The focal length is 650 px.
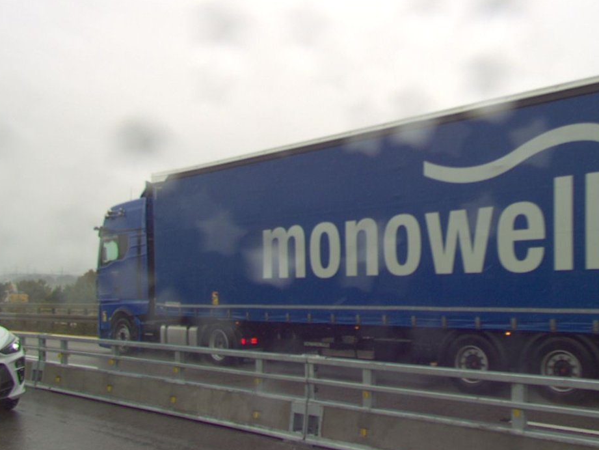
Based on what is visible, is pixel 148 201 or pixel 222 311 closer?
pixel 222 311

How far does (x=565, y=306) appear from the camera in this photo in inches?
313

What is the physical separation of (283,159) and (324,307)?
8.84ft

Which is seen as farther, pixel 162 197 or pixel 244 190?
pixel 162 197

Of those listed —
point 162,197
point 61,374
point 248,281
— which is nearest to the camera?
point 61,374

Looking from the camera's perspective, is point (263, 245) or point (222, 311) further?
point (222, 311)

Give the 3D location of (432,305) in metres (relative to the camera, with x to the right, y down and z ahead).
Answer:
(1.94, 1.14, 9.33)

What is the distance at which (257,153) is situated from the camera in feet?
40.1

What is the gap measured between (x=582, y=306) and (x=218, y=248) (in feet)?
23.9

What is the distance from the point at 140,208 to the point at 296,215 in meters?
5.06

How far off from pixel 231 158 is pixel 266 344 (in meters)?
3.54

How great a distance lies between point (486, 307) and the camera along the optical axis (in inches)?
343

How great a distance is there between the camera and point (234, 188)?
41.6ft

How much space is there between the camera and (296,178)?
1141 centimetres

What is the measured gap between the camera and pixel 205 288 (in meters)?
13.2

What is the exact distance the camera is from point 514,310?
27.8 ft

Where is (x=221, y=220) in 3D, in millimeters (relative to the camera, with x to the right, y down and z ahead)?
(-1517, -85, 12883)

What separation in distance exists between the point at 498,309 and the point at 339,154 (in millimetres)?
3706

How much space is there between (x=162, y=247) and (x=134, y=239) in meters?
1.13

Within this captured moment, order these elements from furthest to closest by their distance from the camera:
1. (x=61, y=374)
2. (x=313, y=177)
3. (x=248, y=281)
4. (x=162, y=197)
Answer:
(x=162, y=197)
(x=248, y=281)
(x=313, y=177)
(x=61, y=374)

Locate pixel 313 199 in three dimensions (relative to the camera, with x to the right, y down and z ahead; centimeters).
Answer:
(24, -41, 1109)

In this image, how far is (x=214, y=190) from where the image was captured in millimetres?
13073

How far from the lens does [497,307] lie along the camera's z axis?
338 inches
